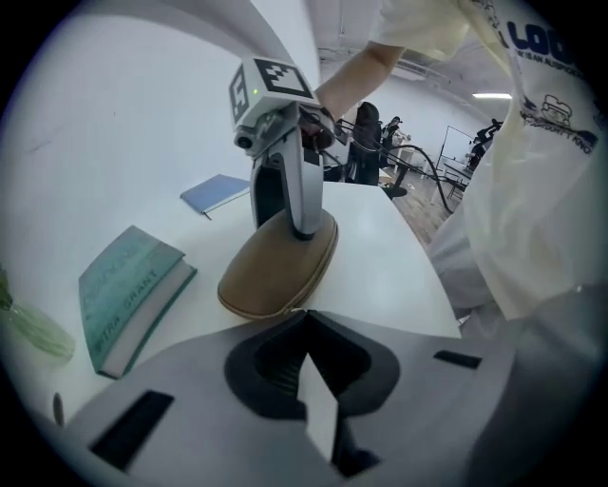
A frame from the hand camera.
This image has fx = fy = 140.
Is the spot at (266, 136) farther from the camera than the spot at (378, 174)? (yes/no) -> no
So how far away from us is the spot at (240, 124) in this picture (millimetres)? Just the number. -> 116
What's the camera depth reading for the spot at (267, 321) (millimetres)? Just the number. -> 93
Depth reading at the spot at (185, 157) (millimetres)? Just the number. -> 348
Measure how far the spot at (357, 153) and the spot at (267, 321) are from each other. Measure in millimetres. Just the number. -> 1557
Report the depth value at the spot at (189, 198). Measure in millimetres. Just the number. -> 329
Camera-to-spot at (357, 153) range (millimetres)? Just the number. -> 1221
